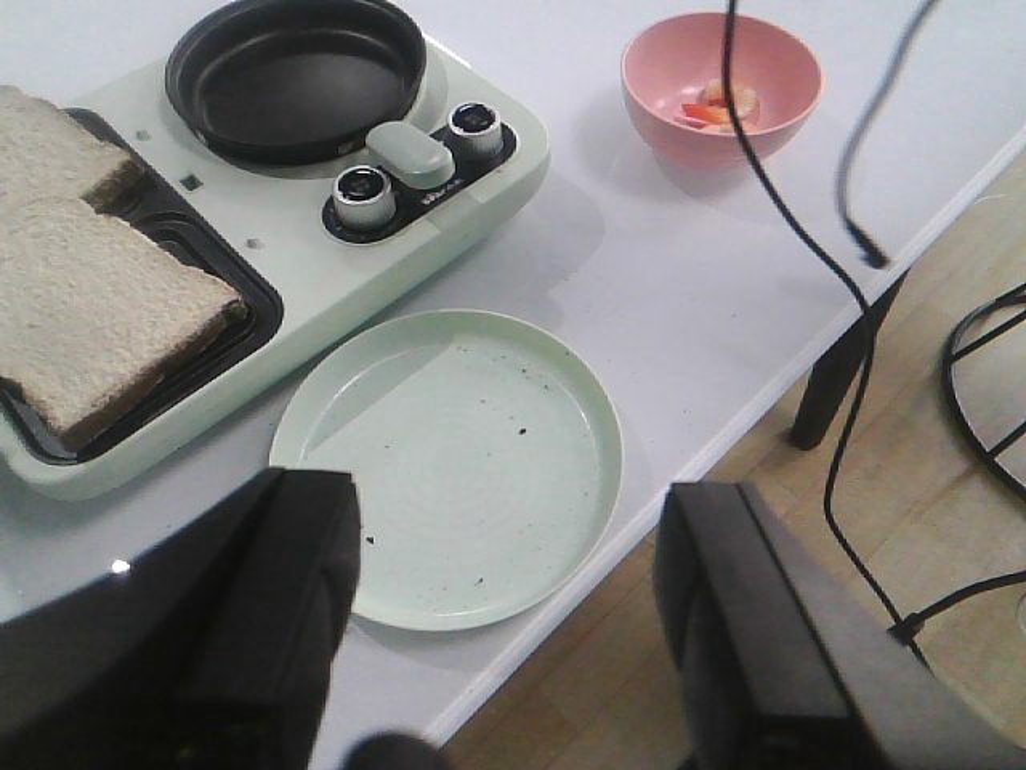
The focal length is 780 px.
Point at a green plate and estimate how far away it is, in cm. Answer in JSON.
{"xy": [468, 424], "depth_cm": 43.9}
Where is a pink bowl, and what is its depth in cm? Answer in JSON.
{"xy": [670, 60], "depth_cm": 57.6}
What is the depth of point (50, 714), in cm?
6.1
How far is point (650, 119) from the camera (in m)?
0.512
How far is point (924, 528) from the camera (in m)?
1.243
